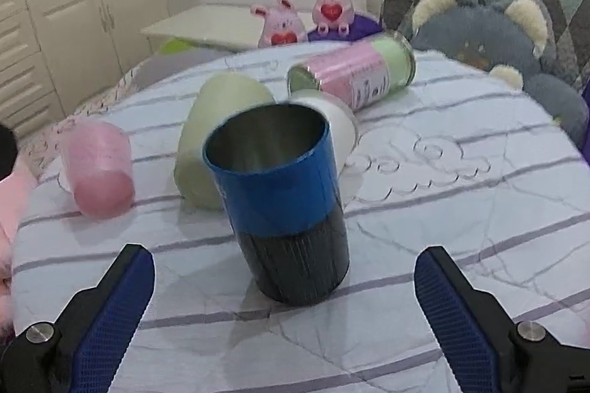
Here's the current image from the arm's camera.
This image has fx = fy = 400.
between the blue metal cup at (x=302, y=231) and the pink cup at (x=95, y=148) which is further from camera Answer: The pink cup
Before I pick it up, is the blue metal cup at (x=302, y=231) wider than 3.1 inches? Answer: No
length the blue metal cup at (x=302, y=231) please Answer: Roughly 5 inches
How far apart are the blue metal cup at (x=302, y=231) and the pink cup at (x=95, y=148) in real space, point to point? Answer: Roughly 8 inches
